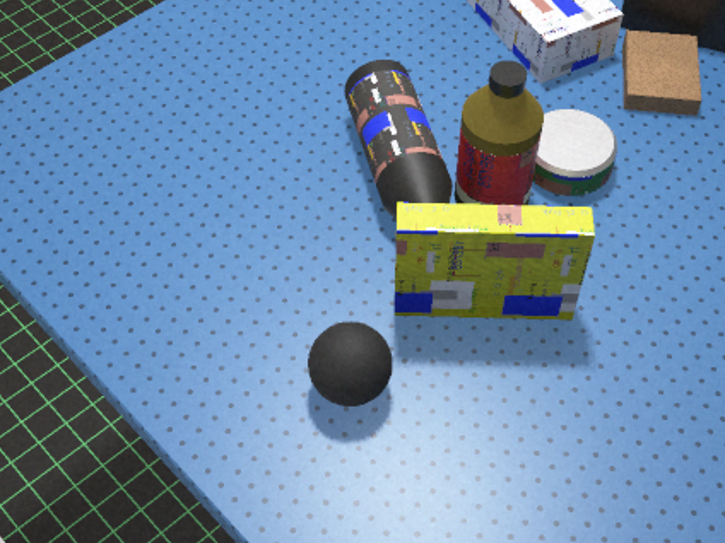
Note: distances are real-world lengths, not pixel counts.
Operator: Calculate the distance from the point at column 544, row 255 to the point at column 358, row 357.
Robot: about 0.166 m
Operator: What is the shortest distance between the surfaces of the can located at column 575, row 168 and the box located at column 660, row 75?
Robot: about 0.054 m
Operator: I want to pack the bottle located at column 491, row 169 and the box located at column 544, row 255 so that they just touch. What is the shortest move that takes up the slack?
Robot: about 0.074 m
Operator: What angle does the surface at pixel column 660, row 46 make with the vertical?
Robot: about 90°
